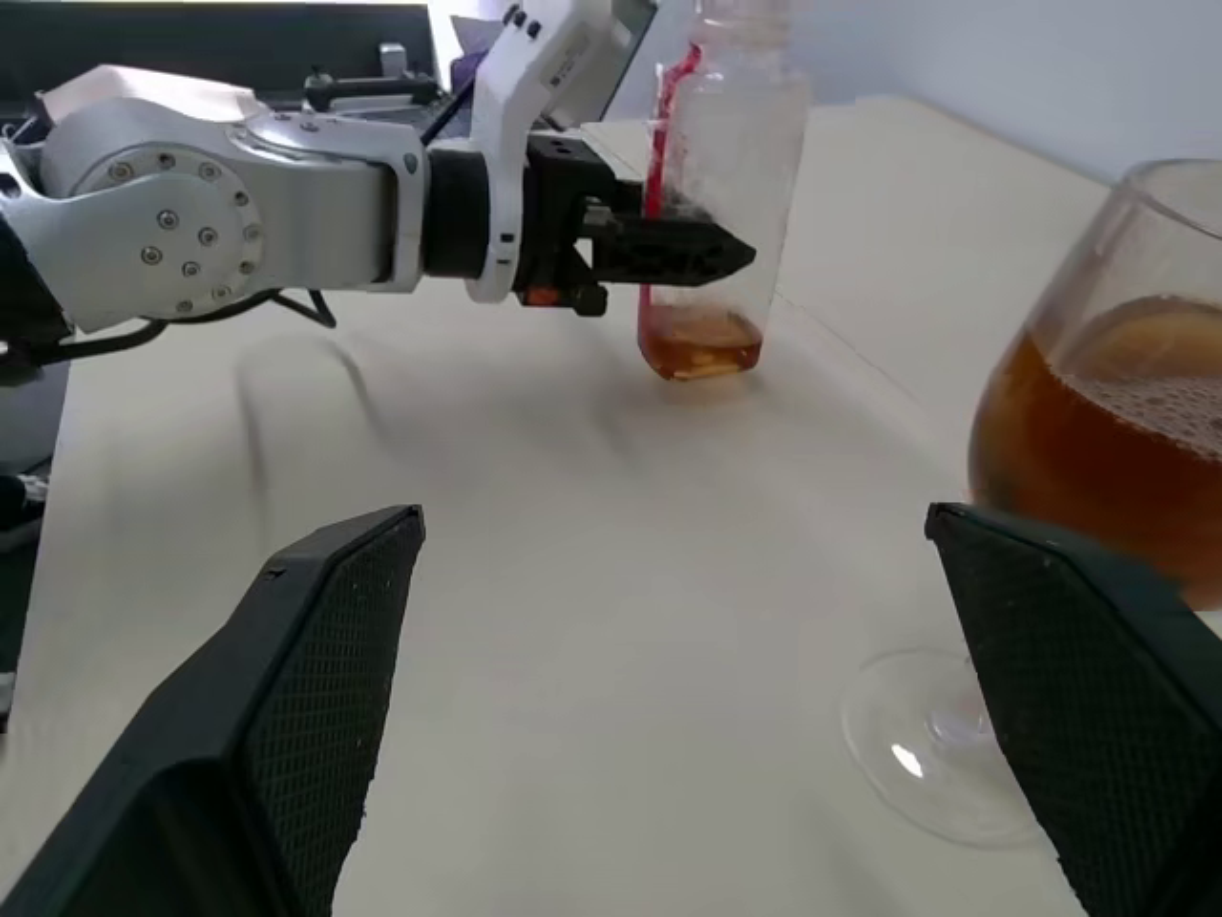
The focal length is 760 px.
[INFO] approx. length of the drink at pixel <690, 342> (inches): 2.4
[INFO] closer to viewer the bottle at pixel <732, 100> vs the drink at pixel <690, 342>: bottle
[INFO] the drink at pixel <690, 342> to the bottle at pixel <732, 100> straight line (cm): 11.1
